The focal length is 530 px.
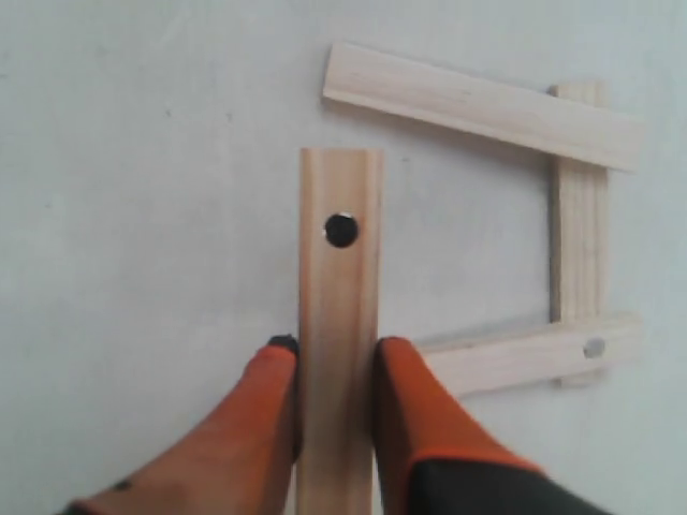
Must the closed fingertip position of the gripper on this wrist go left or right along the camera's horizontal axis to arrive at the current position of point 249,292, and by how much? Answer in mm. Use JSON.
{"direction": "left", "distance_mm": 30}

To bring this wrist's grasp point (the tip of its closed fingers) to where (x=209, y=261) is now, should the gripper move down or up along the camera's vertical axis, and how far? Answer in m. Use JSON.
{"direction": "up", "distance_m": 0.023}

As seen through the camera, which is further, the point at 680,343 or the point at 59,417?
the point at 680,343

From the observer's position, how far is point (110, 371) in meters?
0.171

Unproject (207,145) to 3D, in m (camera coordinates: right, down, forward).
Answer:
(-0.042, -0.028, 0.165)

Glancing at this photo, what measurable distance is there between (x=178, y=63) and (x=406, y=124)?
2.89 inches

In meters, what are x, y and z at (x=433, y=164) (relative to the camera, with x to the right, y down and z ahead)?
(0.031, -0.024, 0.179)

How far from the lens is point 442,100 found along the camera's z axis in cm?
17.2

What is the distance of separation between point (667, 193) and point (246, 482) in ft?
0.644

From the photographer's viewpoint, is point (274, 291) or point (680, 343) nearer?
point (274, 291)

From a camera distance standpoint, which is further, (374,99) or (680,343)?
(680,343)

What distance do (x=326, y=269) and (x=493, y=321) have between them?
4.49 inches

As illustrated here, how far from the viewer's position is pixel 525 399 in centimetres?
20.4

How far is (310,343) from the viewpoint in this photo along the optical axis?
101 millimetres

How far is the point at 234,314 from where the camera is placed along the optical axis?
0.176 meters

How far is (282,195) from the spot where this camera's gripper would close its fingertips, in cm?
7.1

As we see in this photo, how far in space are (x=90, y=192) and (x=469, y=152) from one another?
12.2 cm

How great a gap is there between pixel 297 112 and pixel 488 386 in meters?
0.119

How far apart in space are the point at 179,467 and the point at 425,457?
30 mm

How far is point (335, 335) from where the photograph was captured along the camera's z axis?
0.331 ft

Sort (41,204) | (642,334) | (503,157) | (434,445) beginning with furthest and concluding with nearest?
(642,334)
(503,157)
(41,204)
(434,445)

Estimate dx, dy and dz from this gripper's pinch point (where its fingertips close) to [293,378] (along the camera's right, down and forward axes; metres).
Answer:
(-0.008, -0.006, -0.024)

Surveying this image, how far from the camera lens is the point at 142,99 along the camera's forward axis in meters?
0.159

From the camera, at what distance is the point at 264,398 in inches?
3.35

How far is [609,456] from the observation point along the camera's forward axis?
217mm

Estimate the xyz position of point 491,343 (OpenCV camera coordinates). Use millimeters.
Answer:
(54, 39, 191)

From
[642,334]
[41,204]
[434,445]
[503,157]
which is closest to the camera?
[434,445]
